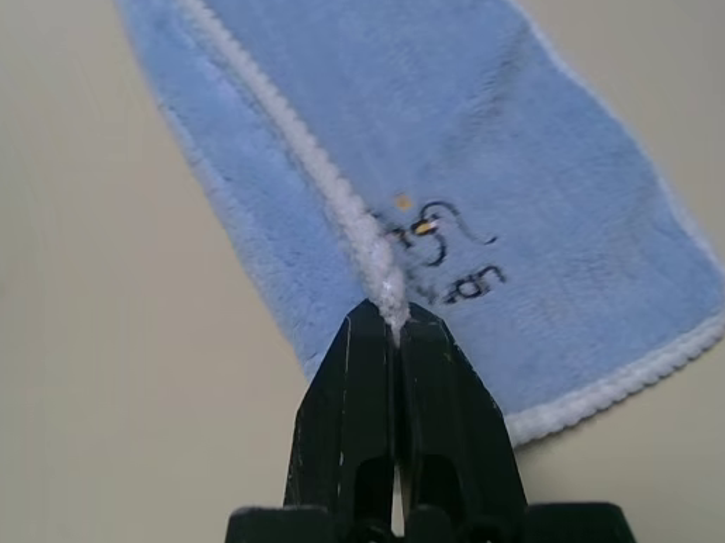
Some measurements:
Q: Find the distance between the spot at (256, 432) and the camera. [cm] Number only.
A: 18.7
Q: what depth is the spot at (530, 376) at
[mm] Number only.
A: 176
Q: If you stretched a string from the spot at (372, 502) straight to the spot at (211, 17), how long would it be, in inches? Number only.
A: 8.7
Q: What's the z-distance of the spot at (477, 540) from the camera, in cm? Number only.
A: 7.0
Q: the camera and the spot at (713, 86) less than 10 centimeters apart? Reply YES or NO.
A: NO
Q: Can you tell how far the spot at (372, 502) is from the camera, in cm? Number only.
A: 8.2
